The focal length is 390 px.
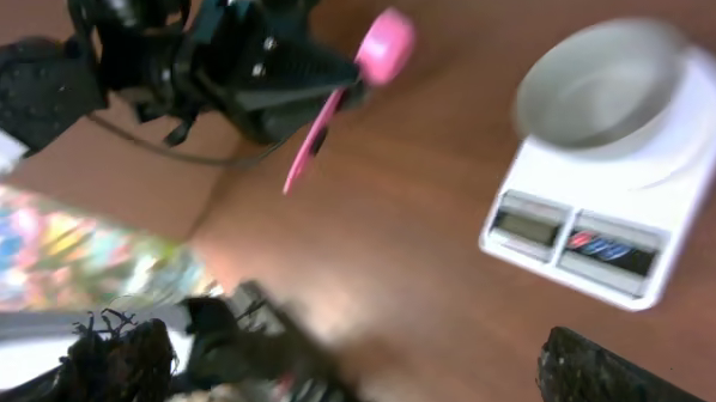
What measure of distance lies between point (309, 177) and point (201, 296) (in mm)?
296

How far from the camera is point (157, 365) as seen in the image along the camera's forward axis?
9.0 cm

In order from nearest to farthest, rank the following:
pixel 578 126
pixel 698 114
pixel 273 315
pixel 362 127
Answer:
pixel 698 114 → pixel 578 126 → pixel 273 315 → pixel 362 127

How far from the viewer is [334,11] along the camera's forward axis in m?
0.888

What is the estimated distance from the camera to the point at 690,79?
0.975 ft

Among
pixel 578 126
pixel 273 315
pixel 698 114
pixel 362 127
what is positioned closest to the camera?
pixel 698 114

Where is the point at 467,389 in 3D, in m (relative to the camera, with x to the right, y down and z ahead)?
(0.105, 0.180, 0.367)

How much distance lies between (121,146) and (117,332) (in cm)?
58.8

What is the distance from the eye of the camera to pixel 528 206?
0.372m

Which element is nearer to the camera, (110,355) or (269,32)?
(110,355)

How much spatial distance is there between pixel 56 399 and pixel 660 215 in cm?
36.4

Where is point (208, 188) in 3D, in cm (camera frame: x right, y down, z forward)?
(-36.7, -3.1, 96.0)

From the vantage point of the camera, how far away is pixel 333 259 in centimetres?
56.9

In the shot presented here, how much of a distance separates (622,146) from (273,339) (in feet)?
1.428

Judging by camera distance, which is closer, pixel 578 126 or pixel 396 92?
pixel 578 126

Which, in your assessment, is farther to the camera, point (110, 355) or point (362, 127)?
point (362, 127)

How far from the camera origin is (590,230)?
32.7 cm

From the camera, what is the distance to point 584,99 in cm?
34.8

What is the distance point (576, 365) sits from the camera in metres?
0.082

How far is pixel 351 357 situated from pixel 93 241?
1.954 m

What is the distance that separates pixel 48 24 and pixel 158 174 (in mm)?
338

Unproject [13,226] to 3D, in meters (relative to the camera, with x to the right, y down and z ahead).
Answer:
(-1.540, 0.115, 1.733)

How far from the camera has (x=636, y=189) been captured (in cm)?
31.0
